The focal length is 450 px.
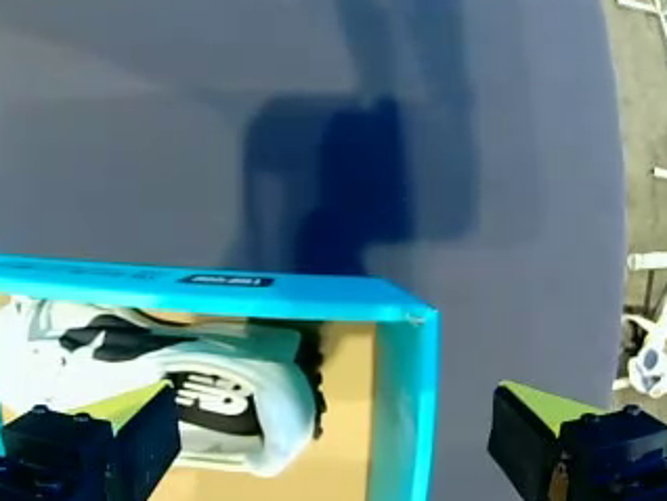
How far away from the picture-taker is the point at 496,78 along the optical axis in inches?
13.58

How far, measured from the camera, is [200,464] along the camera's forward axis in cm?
24.6

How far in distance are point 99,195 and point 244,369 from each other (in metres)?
0.20

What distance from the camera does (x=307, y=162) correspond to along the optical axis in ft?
1.11

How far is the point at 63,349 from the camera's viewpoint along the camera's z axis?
0.836ft

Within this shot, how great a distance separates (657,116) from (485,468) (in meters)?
1.37

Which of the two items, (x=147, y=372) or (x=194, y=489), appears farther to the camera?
(x=194, y=489)

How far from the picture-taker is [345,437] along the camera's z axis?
1.116 feet

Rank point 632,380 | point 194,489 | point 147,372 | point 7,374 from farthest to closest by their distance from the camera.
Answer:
point 632,380 → point 194,489 → point 7,374 → point 147,372

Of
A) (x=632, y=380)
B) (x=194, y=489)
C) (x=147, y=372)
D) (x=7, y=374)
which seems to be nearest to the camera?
(x=147, y=372)

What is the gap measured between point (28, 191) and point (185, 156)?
6.23 inches

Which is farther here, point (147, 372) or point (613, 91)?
point (613, 91)

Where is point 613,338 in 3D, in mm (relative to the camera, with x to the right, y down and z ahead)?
(266, 89, 358)

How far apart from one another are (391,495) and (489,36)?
373 mm

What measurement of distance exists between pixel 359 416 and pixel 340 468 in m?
0.05

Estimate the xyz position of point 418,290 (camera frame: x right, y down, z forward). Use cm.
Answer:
(6.7, 3.2, 34.6)

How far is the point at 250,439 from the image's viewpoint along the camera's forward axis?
277mm

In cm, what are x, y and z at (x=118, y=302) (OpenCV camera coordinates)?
(-10.3, 2.6, 19.6)

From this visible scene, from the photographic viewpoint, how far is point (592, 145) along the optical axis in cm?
35.1

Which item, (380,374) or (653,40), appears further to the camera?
(653,40)

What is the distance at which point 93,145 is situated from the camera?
330mm

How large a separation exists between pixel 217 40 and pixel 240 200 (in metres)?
0.14

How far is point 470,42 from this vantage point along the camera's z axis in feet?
1.12
